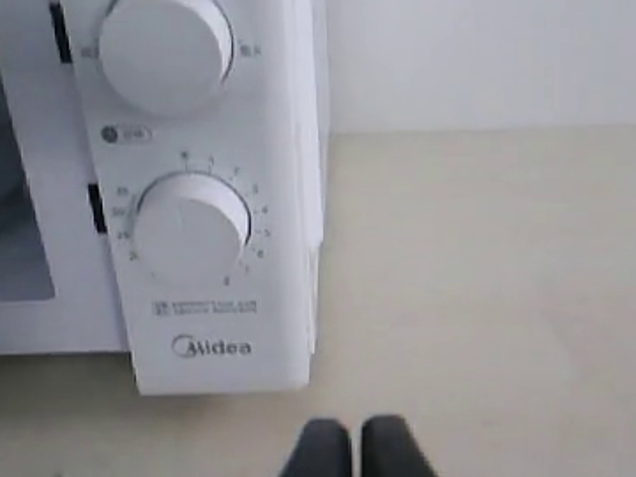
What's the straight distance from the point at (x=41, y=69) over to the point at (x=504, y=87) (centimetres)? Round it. 42 cm.
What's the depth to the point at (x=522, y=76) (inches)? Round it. 27 in.
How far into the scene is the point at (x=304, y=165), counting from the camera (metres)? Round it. 0.38 m.
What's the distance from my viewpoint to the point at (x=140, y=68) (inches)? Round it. 12 in.
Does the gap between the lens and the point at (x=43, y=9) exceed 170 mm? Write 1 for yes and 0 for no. 1
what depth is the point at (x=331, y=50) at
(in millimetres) 676 mm.
